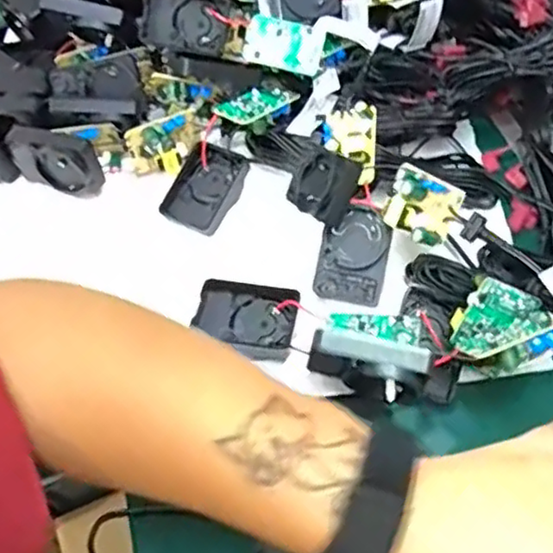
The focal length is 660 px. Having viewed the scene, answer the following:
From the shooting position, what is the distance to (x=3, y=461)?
244mm

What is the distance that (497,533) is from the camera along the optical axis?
0.781 feet

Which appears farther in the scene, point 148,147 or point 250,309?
point 148,147

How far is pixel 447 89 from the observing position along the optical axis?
426 millimetres

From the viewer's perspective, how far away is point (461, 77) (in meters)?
0.42

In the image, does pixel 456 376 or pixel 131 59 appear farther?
pixel 131 59

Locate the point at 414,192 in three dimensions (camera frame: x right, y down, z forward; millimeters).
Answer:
(77, -47, 362)

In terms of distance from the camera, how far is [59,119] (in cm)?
46.4

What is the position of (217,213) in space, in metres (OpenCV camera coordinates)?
(-0.038, -0.042, 0.440)

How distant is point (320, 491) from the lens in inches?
9.20

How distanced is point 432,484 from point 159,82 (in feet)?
1.12

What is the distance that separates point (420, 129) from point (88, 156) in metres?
0.22

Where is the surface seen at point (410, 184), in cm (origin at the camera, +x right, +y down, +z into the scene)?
(7.4, -5.1, 36.0)

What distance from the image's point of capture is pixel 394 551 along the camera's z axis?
229 mm

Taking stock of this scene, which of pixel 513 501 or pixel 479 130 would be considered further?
pixel 479 130

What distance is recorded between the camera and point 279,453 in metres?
0.24

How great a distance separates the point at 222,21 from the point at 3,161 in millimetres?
181

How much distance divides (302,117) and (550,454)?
288mm

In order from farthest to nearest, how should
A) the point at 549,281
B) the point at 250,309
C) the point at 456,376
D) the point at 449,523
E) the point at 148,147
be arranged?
the point at 148,147 → the point at 250,309 → the point at 456,376 → the point at 549,281 → the point at 449,523

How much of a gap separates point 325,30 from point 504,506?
34.0cm

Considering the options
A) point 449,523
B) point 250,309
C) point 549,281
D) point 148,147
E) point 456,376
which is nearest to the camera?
point 449,523

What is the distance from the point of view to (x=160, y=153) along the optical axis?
0.46 m

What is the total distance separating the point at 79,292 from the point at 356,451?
139 millimetres
